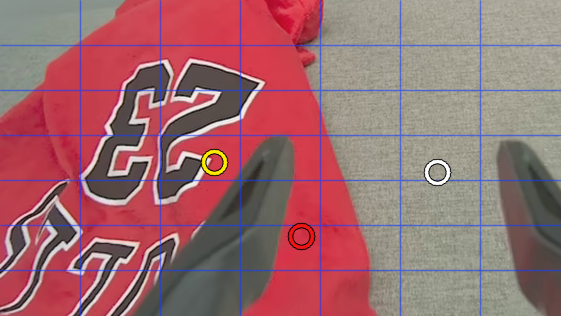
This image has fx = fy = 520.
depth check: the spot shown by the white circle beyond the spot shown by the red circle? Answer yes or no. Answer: Yes
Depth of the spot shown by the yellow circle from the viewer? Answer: 25.3 cm
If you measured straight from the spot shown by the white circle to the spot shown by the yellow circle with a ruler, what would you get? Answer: 10.8 cm
